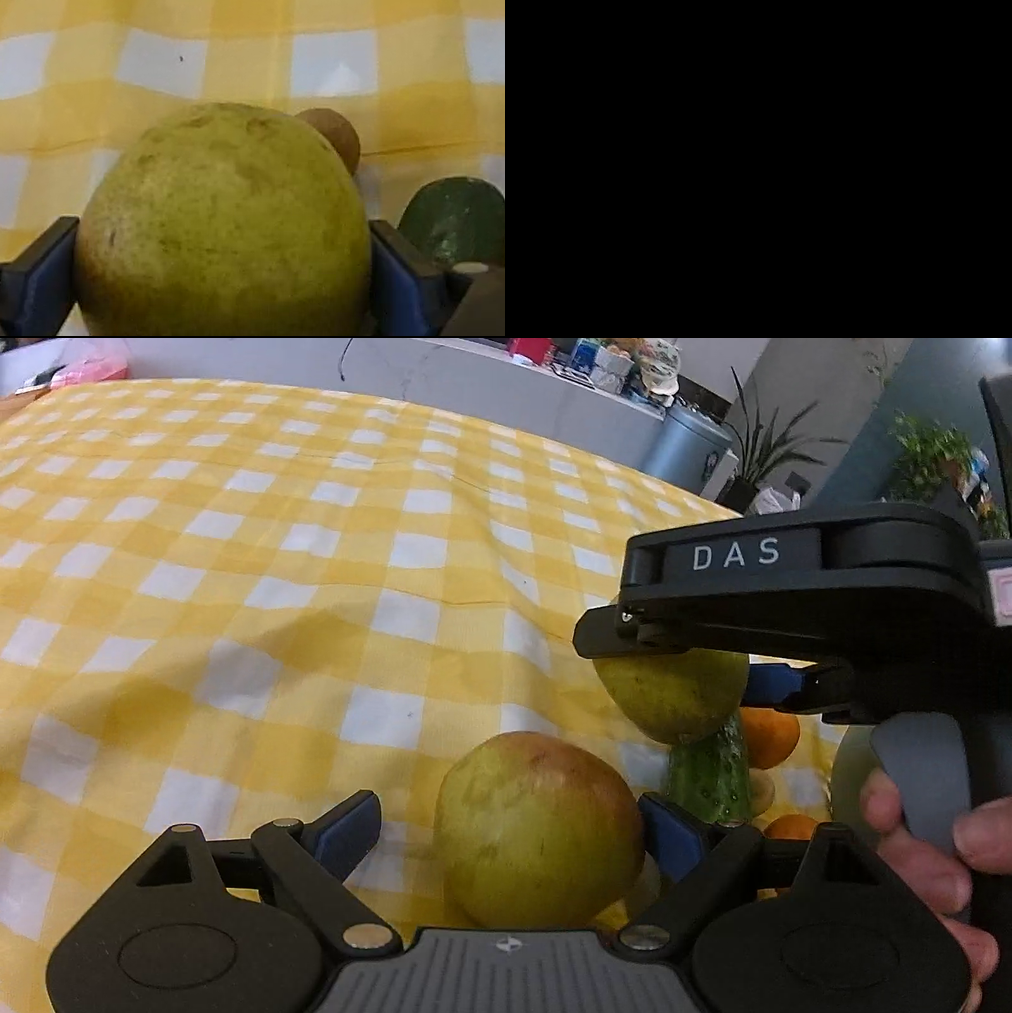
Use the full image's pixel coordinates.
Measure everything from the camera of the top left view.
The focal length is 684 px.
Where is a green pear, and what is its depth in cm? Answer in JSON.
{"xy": [221, 252], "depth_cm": 10.6}
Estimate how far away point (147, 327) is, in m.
0.106
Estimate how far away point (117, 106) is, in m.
0.233
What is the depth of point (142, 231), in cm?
11.0
